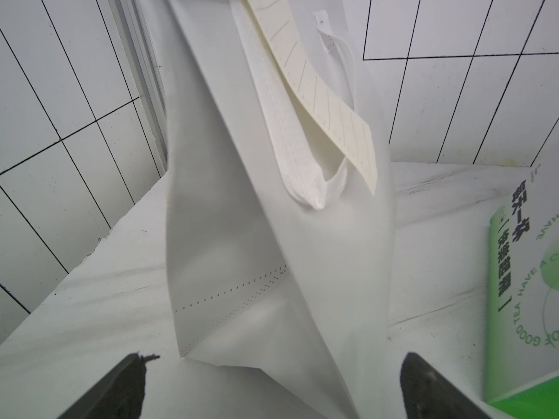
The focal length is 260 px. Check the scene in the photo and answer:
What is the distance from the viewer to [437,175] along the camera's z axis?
1.217 feet

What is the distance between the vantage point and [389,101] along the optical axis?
0.392m

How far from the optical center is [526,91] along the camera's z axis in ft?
1.176

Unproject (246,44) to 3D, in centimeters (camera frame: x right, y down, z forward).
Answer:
(-1.0, -4.8, 8.2)

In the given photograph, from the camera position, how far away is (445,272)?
24.6 cm

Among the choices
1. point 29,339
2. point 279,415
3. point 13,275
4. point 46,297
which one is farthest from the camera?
point 46,297

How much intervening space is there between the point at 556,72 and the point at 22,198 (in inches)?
25.03

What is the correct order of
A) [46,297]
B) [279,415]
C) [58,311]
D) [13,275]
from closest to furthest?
[279,415], [58,311], [13,275], [46,297]

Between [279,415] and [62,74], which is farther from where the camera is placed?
[62,74]

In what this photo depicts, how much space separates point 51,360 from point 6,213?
0.519 feet

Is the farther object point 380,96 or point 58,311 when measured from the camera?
point 380,96

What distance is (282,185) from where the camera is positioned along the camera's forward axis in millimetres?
88

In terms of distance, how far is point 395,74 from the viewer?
372mm

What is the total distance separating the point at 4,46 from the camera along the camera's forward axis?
24.5 centimetres

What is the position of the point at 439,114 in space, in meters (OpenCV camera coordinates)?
(0.227, -0.127, 0.389)

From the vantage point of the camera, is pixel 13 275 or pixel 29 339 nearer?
pixel 29 339

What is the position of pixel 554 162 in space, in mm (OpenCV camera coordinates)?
(224, -36, 226)

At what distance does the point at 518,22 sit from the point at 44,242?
601 millimetres

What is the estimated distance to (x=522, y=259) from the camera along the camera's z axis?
8.09 inches

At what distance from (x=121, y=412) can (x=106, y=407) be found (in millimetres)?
10

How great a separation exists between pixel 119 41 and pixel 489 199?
0.542 meters

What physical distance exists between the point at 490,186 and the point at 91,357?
46.1cm

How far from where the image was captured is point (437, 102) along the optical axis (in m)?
0.381
